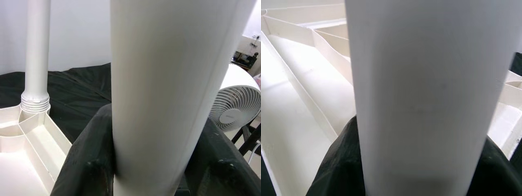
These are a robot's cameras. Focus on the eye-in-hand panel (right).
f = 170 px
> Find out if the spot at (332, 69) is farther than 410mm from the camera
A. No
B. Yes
A
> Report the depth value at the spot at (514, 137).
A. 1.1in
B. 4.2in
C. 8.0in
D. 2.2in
C
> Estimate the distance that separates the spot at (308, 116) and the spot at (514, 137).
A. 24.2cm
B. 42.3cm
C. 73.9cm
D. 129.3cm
A
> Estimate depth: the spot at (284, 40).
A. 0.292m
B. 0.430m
A
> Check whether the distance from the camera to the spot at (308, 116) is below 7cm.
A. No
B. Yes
A
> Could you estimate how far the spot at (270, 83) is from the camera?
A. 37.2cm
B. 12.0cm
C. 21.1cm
C
